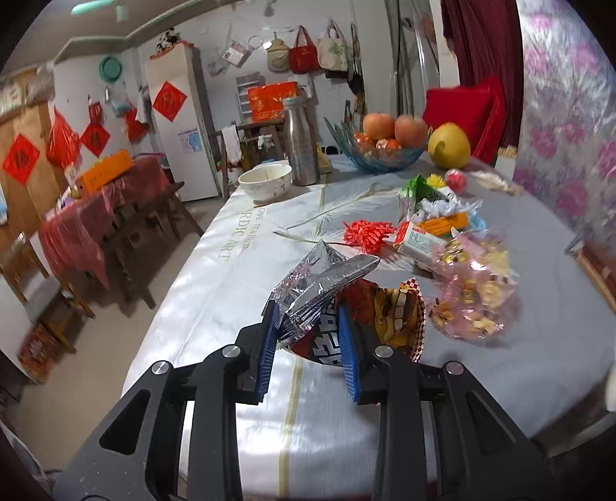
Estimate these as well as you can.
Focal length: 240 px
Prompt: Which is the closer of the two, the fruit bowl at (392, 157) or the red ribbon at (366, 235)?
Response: The red ribbon

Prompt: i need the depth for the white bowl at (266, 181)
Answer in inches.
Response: 17.4 inches

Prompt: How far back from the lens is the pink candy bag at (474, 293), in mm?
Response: 193 millimeters

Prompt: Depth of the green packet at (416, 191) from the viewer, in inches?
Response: 12.4 inches

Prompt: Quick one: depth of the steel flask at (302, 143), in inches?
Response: 19.5 inches

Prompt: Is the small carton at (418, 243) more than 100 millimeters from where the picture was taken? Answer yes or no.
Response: Yes

